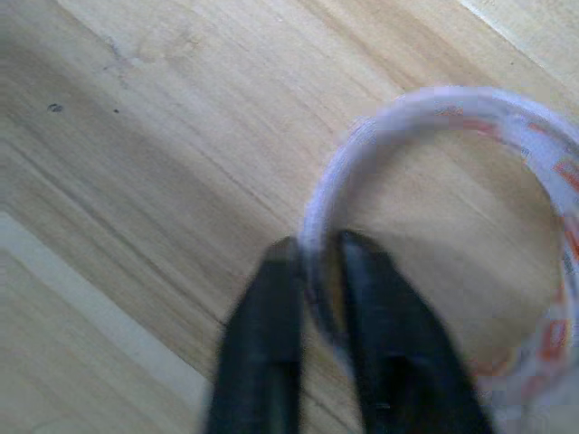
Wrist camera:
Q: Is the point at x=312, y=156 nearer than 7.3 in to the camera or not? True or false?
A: True
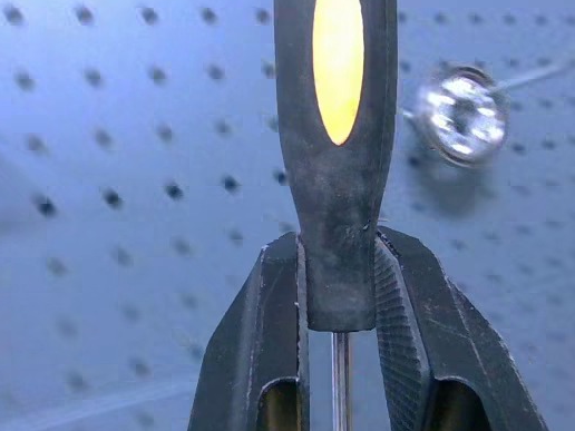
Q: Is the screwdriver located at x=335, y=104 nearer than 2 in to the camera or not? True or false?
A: False
